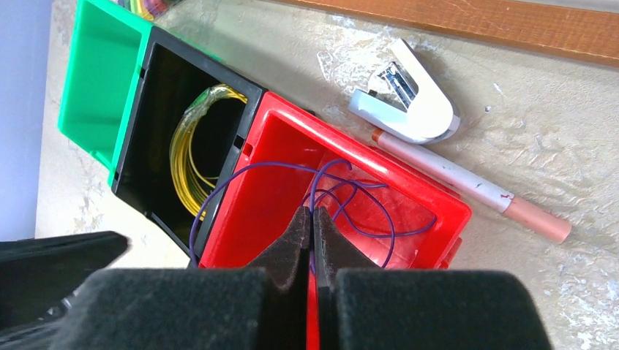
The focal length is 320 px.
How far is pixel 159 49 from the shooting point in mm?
232

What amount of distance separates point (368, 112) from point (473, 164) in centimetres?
7.2

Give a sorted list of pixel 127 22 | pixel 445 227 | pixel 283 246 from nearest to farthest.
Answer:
pixel 283 246 < pixel 445 227 < pixel 127 22

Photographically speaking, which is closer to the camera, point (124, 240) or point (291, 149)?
point (124, 240)

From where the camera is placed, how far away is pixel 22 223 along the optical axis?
0.62 meters

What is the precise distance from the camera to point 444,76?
19.9 cm

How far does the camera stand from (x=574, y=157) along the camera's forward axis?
165 mm

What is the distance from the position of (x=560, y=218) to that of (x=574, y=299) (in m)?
0.04

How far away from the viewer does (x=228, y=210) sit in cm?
19.2

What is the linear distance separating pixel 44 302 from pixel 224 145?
0.18 metres

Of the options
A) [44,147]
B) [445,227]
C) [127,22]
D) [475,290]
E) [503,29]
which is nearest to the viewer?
[475,290]

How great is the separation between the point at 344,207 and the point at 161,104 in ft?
0.54

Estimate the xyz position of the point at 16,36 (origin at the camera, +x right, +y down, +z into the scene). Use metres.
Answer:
(-0.478, -0.226, 0.527)

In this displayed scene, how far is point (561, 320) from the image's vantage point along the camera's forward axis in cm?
17.0

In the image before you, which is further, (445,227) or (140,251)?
(140,251)

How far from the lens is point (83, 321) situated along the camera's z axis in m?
0.03

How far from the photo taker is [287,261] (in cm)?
8.3

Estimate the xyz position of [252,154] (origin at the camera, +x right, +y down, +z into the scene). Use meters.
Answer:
(-0.032, -0.012, 0.181)

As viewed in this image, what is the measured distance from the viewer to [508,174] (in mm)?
182

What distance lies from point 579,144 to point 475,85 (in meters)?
0.06

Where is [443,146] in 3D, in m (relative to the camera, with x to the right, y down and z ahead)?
(0.085, -0.018, 0.201)

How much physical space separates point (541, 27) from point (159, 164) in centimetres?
28.2
